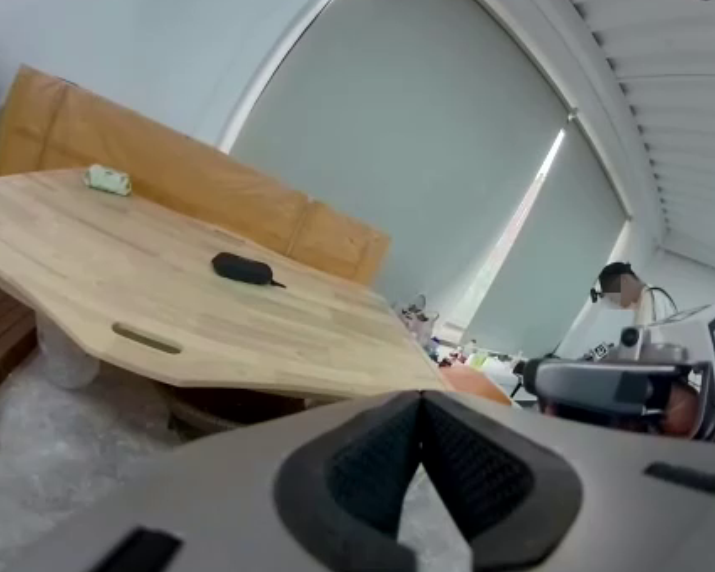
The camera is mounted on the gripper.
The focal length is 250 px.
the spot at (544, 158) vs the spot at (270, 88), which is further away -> The spot at (544, 158).
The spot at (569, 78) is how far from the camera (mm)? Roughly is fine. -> ~1017 mm.
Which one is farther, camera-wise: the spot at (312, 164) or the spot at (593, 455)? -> The spot at (312, 164).
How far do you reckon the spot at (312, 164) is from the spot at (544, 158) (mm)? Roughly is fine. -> ~1619 mm.
